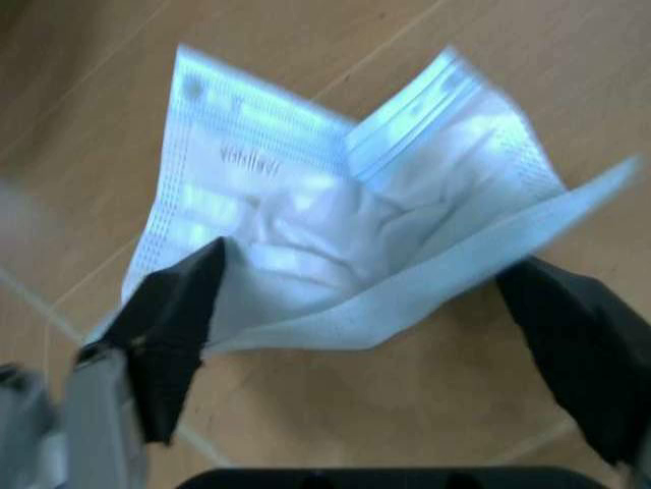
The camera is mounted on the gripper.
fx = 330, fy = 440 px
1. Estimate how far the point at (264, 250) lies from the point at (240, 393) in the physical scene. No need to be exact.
Measured in 3D, the distance from the point at (240, 393) to the point at (264, 250) is 0.05 m.
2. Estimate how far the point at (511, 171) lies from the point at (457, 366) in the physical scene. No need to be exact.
Measured in 3D, the distance from the point at (457, 366) to the point at (511, 171) is 0.06 m.
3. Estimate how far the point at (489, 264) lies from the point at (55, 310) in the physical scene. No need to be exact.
Measured in 3D, the distance from the point at (55, 310) to the point at (489, 264) is 0.25 m.
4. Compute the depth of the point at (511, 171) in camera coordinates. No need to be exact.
Measured from the camera, the point at (511, 171) is 0.12 m away.
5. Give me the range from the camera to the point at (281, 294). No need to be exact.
The distance between the lens and the point at (281, 294) is 0.14 m.
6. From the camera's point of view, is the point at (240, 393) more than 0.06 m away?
yes
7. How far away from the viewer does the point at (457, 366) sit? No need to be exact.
Looking through the camera, the point at (457, 366) is about 0.12 m away.
